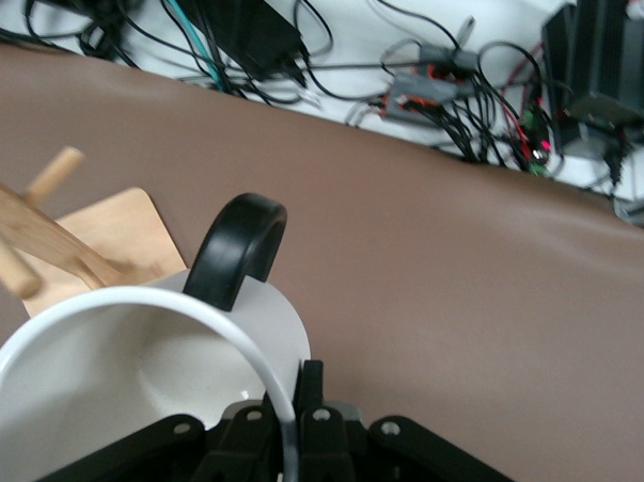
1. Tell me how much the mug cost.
Can't tell from the photo.
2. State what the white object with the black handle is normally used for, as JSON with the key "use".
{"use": "holding drinks"}
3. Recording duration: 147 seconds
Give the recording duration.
147 seconds
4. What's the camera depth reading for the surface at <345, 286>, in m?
About 0.520 metres.
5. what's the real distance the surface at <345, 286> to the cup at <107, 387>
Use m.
Somewhere around 0.375 metres.
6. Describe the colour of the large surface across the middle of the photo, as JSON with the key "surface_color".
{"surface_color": "brown"}
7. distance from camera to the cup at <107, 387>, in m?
Its depth is about 0.162 metres.
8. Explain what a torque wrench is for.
A torque wrench tightens bolts or nuts to a specific torque.
